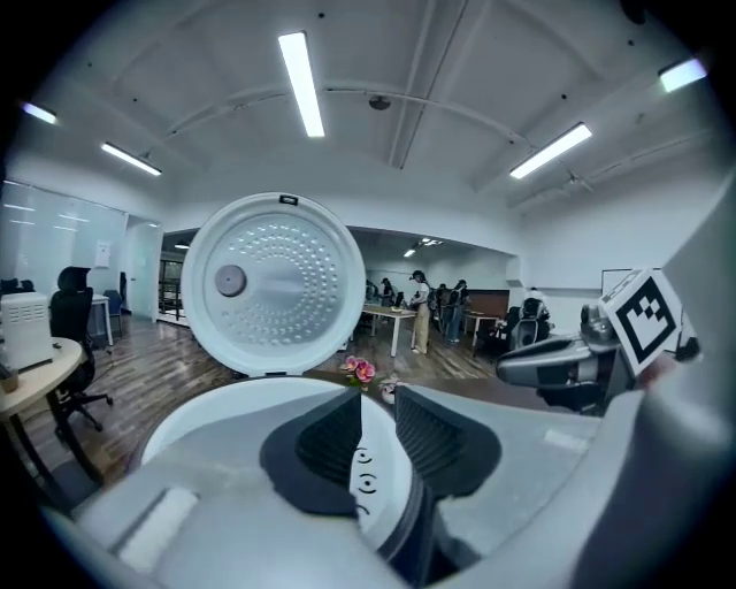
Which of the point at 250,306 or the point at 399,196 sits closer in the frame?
the point at 250,306

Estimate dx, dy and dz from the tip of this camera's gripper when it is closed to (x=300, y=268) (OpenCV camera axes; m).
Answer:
(-0.117, -0.101, 0.131)

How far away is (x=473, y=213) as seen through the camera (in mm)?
2826

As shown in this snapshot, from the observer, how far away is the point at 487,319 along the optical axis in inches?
139.74

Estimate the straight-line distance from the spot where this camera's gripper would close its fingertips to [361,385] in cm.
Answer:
38.5

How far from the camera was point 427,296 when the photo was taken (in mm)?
2977

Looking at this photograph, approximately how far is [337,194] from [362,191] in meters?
0.434

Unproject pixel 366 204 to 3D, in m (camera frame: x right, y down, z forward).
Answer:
(-0.151, -1.633, 2.698)

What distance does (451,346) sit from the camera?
11.748 ft

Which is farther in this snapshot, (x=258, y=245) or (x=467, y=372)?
(x=467, y=372)

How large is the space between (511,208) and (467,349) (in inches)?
123.25

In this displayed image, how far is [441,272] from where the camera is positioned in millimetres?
5307

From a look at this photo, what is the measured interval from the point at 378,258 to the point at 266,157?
3.867m

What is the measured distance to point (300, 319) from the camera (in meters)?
0.244

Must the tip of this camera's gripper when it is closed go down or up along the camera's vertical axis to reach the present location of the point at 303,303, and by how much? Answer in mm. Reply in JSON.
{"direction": "up", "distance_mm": 50}

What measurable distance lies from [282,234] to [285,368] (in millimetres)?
194

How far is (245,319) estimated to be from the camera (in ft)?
0.676

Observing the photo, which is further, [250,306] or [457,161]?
[457,161]

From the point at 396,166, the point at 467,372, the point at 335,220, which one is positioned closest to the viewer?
the point at 335,220

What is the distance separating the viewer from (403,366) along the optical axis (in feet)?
8.099

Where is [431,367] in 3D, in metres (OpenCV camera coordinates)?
(0.855, 1.009, 2.466)

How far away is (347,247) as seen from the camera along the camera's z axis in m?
0.265

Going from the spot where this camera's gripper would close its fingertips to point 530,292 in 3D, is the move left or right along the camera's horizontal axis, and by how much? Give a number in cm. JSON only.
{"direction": "right", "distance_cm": 239.3}

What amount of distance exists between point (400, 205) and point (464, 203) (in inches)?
48.94

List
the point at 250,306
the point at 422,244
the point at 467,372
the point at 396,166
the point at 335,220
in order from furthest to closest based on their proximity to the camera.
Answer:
the point at 422,244, the point at 396,166, the point at 467,372, the point at 335,220, the point at 250,306

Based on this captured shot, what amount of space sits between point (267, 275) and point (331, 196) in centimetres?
304.4

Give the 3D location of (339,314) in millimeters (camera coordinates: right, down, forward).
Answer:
(-56, 22, 270)
